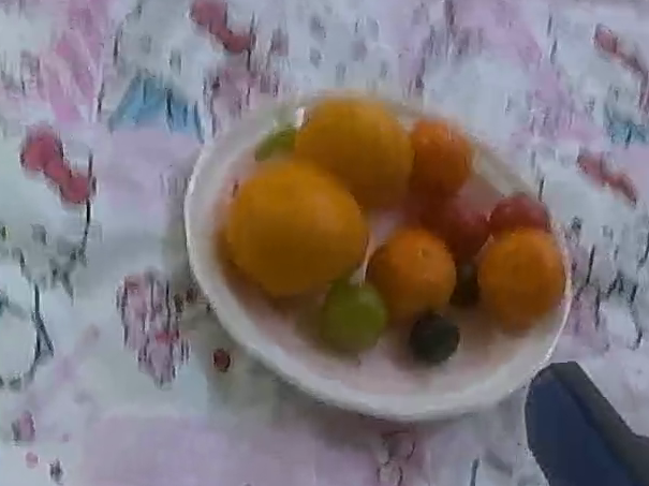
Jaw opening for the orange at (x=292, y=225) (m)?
0.060 m
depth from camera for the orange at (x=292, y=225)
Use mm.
277 mm
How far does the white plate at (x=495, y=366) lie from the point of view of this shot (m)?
0.278 m
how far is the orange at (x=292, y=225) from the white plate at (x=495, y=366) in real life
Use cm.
11.5 cm
